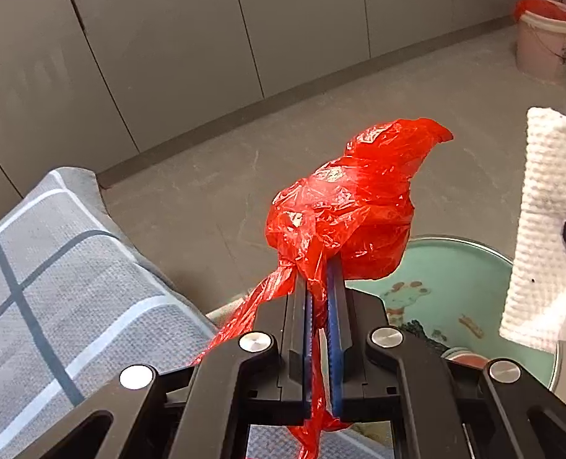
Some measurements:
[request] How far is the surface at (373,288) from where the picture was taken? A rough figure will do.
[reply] Around 38 centimeters.
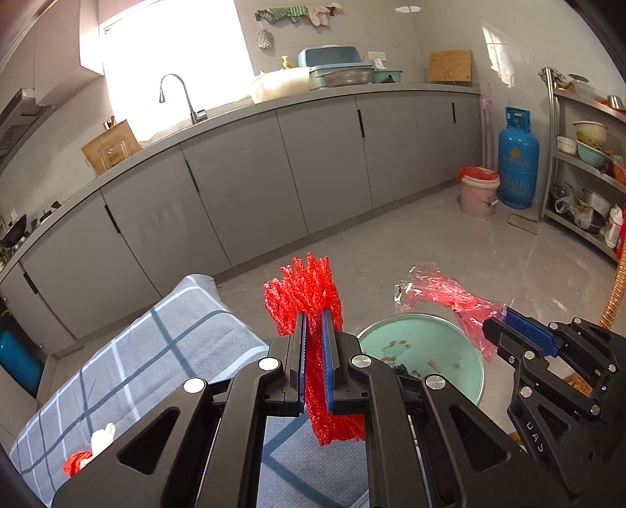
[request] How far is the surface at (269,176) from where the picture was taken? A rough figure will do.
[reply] Around 103 centimeters.
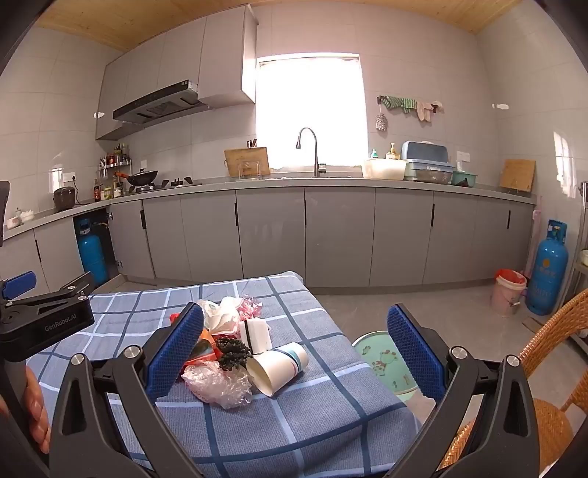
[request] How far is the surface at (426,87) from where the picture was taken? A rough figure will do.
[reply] Around 145 centimeters.
